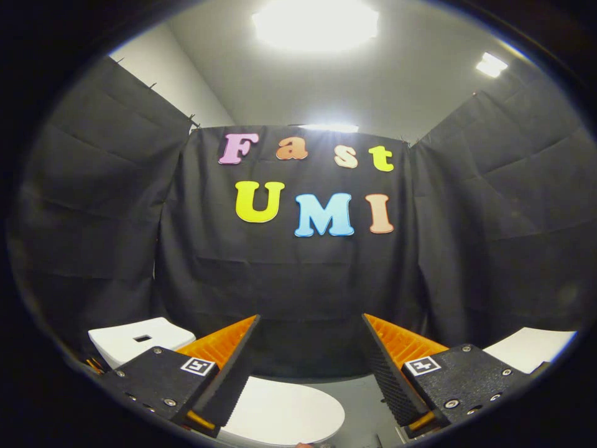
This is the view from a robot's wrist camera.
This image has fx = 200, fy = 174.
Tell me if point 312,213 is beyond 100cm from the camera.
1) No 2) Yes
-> 2)
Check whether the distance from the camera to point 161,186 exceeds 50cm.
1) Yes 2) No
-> 1)
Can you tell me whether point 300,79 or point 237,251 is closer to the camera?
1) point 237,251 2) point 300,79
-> 1)
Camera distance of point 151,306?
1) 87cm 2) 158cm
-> 1)
